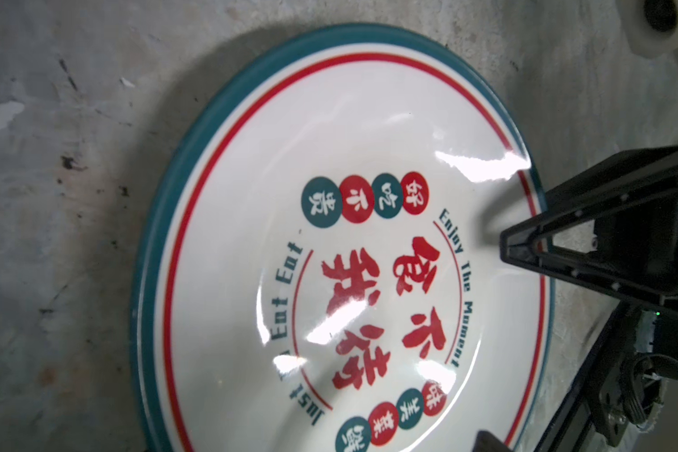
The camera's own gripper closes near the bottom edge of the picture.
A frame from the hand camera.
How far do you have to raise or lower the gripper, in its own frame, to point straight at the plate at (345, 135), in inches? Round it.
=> up: 3 inches
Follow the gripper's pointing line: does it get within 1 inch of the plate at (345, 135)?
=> no
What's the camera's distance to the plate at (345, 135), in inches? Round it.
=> 5 inches
